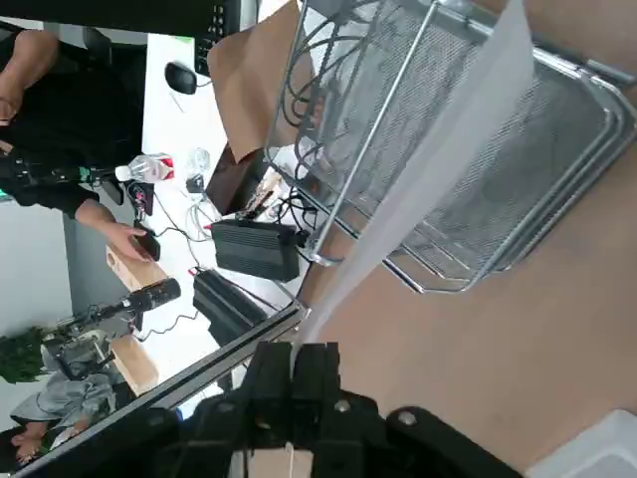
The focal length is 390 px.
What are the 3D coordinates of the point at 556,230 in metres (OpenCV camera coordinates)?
(0.324, -0.017, 0.526)

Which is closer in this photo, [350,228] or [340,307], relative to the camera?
[350,228]

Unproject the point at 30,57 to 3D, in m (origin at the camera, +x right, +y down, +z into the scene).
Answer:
(-0.861, -0.549, 1.130)

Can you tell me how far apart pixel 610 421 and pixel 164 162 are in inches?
37.29

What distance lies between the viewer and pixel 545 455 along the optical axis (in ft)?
2.079

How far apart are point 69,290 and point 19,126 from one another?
420.2cm

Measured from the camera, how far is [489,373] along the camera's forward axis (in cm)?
65.5

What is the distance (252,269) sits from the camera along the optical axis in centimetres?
90.0

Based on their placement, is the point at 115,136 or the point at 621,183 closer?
the point at 621,183

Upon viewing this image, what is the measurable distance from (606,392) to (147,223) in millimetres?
1289

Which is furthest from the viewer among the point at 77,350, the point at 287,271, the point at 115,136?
the point at 77,350

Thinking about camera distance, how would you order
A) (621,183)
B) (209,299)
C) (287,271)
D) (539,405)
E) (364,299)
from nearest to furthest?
(621,183) < (539,405) < (364,299) < (287,271) < (209,299)

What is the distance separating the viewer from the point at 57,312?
473.6 centimetres

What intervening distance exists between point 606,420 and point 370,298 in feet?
1.344

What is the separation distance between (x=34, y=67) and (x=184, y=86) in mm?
581

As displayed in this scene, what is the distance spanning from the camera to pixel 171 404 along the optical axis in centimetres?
66.7

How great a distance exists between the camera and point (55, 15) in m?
0.493

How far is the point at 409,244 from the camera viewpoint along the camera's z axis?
21.29 inches

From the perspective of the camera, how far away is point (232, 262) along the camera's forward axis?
3.099ft

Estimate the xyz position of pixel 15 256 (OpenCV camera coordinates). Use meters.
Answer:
(-3.206, 0.140, 3.995)

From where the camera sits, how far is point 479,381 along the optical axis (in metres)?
0.671

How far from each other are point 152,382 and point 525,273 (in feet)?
5.307
